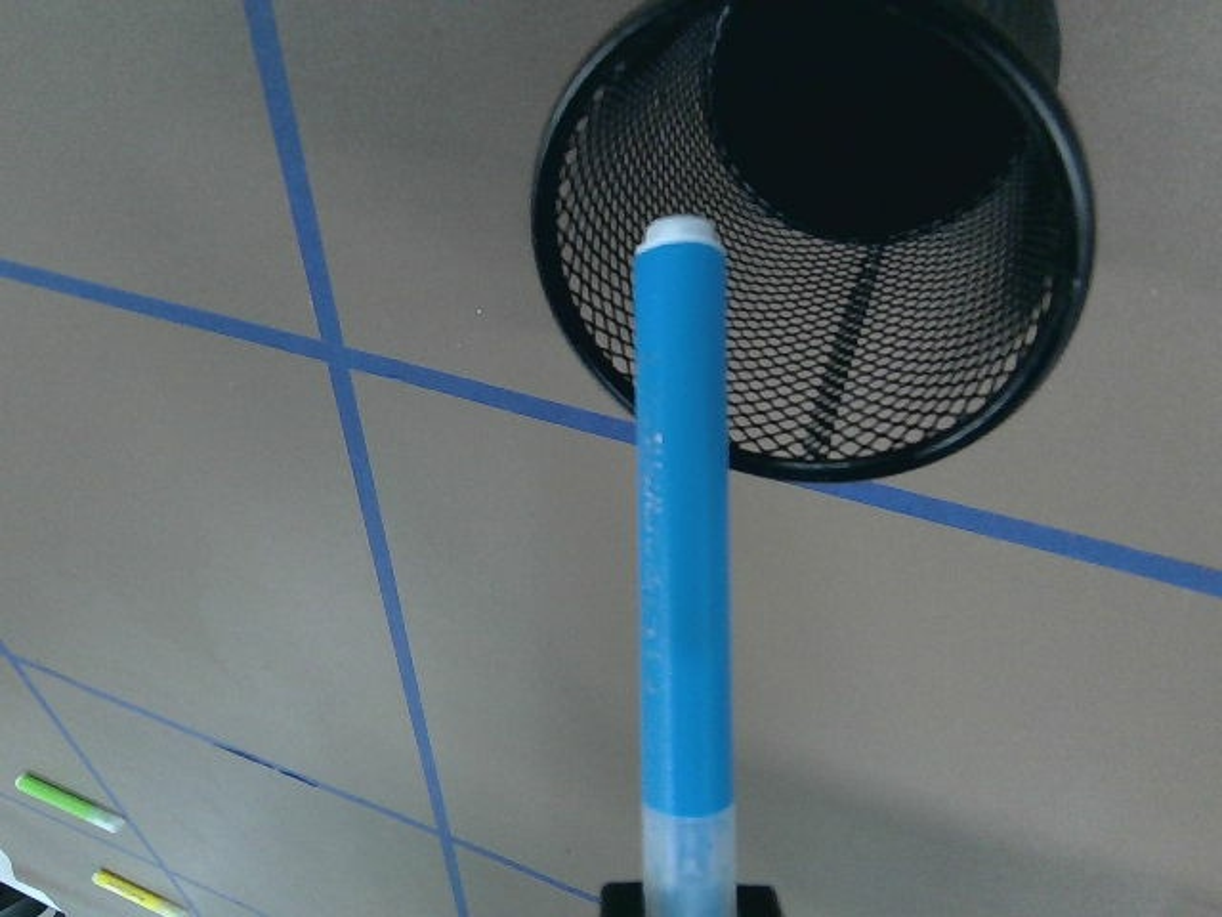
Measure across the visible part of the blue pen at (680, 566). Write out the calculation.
Physical span ≈ 1.3 cm
Edge pixels: (640, 567), (726, 566)
Apparent span = √((726 - 640)² + (567 - 566)²) = 86 px
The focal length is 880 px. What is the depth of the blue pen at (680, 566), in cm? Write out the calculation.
Distance from the camera = focal length · physical span / apparent span = 880 · 1.3 / 86 = 13.3 cm
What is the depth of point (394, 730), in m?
0.537
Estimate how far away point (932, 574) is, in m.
0.305
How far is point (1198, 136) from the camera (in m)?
0.196
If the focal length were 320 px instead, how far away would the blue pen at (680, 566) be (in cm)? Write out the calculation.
Distance from the camera = focal length · physical span / apparent span = 320 · 1.3 / 86 = 4.8 cm
